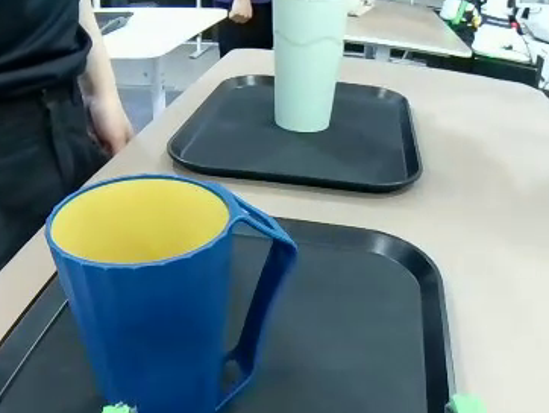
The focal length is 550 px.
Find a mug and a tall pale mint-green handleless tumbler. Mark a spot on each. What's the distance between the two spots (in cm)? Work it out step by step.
Mug: at (143, 242), depth ≈ 25.3 cm
Tall pale mint-green handleless tumbler: at (308, 17), depth ≈ 55.4 cm
Offset in the image plane ≈ 27.0 cm
Depth offset = 55.4 - 25.3 = 30.1 cm
Straight-line distance = sqrt(offset in the image plane^2 + depth offset^2) = sqrt(27.0^2 + 30.1^2) = 40.4 cm
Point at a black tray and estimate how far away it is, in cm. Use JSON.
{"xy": [229, 138], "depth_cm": 59.7}
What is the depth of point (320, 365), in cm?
32.1
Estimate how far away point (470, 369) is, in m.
0.329
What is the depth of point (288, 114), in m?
0.631
